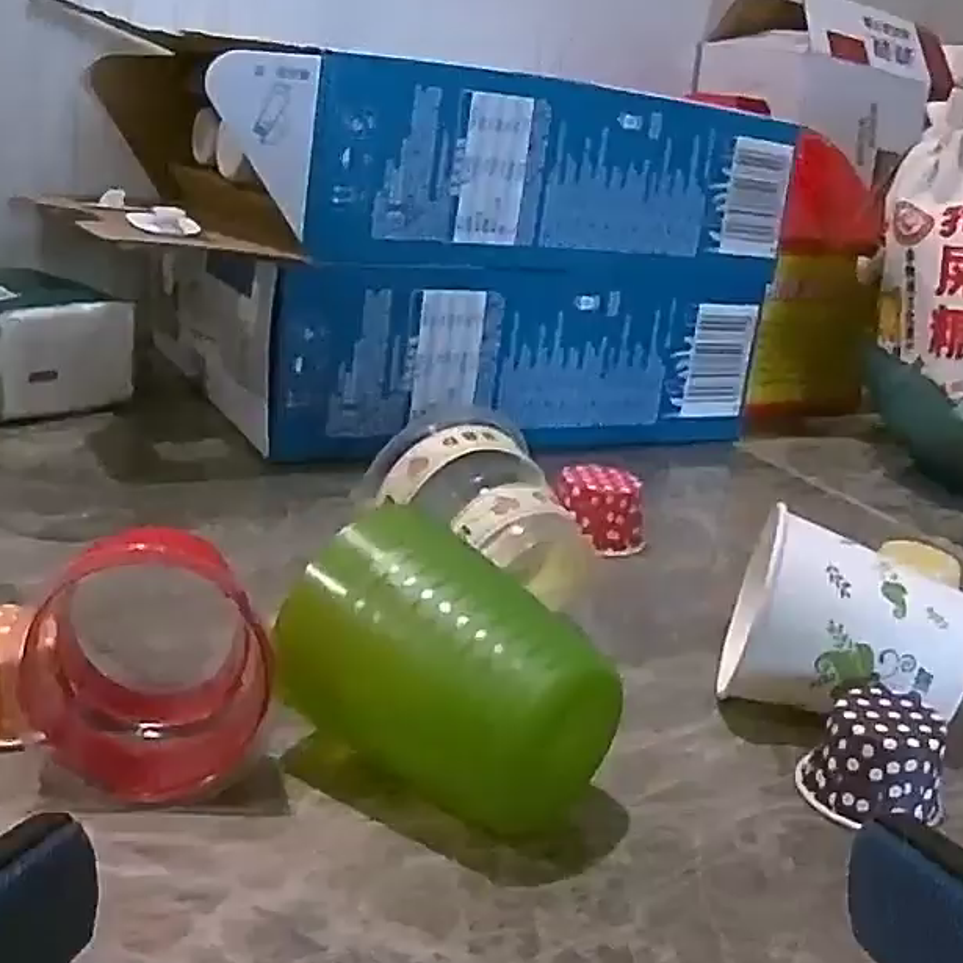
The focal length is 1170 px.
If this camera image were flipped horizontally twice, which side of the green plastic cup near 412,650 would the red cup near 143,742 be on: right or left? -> left
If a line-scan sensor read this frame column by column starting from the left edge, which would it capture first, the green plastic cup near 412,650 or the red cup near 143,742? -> the red cup
